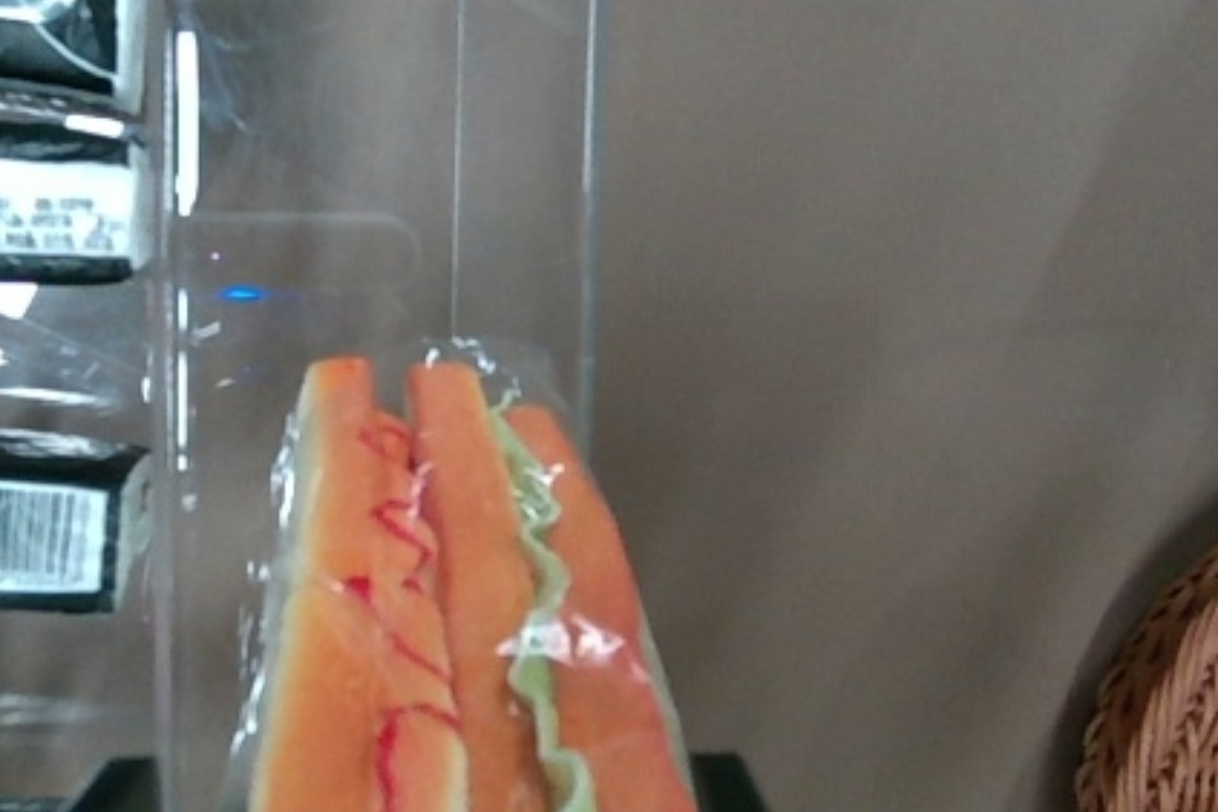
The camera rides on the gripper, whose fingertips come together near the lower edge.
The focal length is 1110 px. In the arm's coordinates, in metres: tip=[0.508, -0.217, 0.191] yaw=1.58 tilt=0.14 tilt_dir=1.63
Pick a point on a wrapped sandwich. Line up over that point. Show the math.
Wrapped sandwich: at (465, 747)
Where the gripper would land: (432, 782)
Gap right in the image ≈ 0.001 m
Gap up in the image ≈ 0.018 m
Image right, in the arm's axes = (cos(yaw), sin(yaw)) = (cos(1.58), sin(1.58)) = (-0.009, 1.000)
Image up, in the arm's axes = (-sin(yaw), cos(yaw)) = (-1.000, -0.009)
Move = gap right × image right + gap up × image up = 0.001 × (-0.009, 1.000) + 0.018 × (-1.000, -0.009) = (-0.018, 0.001) m
Target = tip + move = (0.508, -0.217) + (-0.018, 0.001) = (0.490, -0.216) m
Distance to move = √((-0.018)² + 0.001²) = 0.018 m
Lined up before moving (within 0.02 m)? 0.018 < 0.02, so yes
